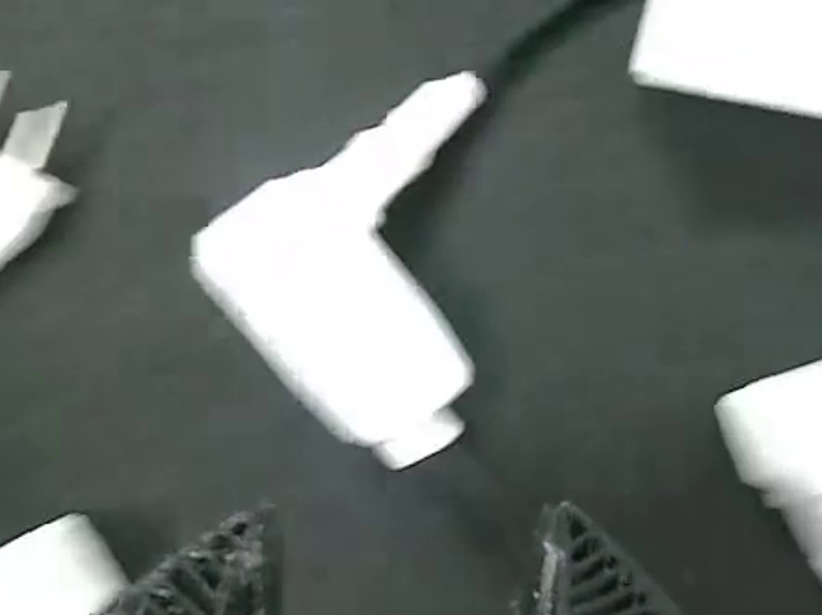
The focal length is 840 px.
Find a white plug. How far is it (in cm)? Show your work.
Pixel: (296, 266)
Edge pixels: (327, 161), (467, 386)
Size in the image = √((467 − 327)² + (386 − 161)²) = 265 px
True size ≈ 5.0 cm
Depth = focal length × true size / size in the image = 840 × 5.0 / 265 = 15.8 cm
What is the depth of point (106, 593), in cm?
17.2
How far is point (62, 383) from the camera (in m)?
0.175
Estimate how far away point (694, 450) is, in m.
0.176
